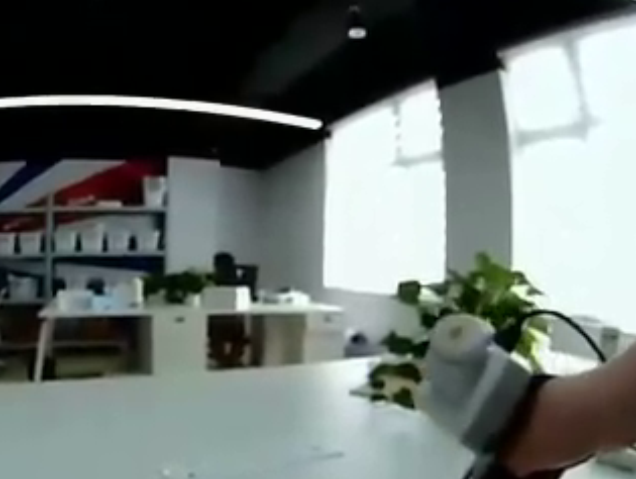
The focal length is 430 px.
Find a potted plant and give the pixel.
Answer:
[461,304]

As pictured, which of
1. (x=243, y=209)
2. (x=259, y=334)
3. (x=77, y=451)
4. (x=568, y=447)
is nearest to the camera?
(x=568, y=447)

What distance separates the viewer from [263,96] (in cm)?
441.2

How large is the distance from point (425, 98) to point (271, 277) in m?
3.453

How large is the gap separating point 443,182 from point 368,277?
1265 millimetres

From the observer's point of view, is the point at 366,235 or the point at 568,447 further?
the point at 366,235

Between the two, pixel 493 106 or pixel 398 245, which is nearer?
pixel 493 106

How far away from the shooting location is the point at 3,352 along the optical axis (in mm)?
3622

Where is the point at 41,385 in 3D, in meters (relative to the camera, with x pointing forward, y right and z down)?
(0.849, -0.677, 0.338)

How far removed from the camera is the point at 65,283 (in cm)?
484.1

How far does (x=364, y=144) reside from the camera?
4312mm

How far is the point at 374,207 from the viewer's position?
13.502ft

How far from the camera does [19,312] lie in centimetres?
444.4

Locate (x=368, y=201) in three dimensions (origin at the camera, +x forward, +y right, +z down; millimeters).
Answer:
(4215, 502, -386)

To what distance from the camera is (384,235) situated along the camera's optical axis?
396.2cm

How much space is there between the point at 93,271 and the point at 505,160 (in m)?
4.898

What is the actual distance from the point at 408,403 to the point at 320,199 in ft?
13.922

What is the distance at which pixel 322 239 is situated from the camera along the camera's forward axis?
489.8cm
